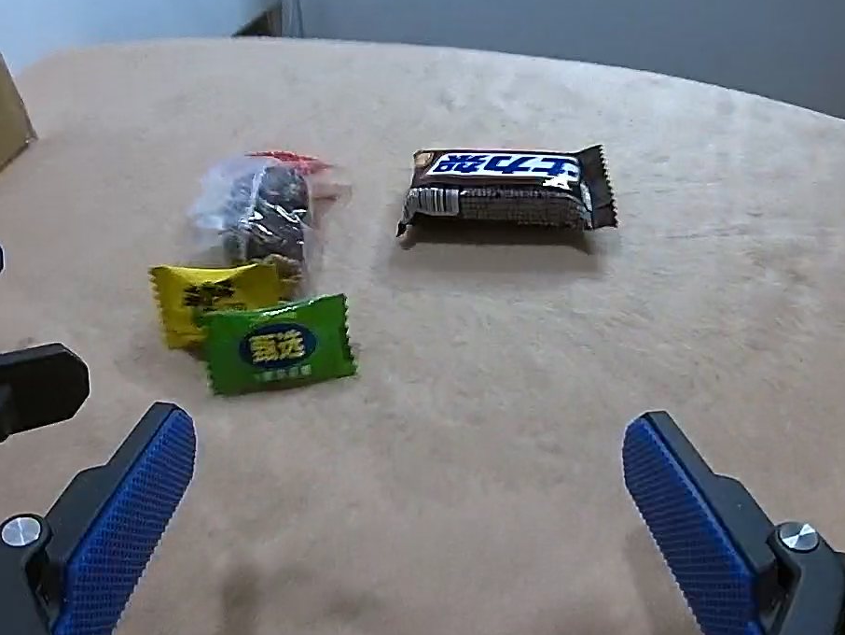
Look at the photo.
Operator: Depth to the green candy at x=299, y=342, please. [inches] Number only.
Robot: 6.7
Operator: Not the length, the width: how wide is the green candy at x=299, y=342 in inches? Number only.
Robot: 1.0
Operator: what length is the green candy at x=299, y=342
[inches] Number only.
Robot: 1.8
